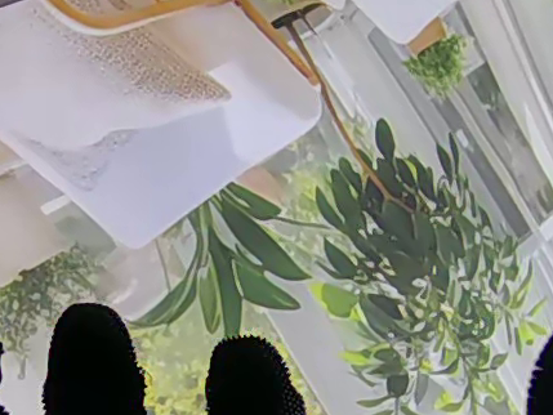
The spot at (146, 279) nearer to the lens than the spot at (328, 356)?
Yes

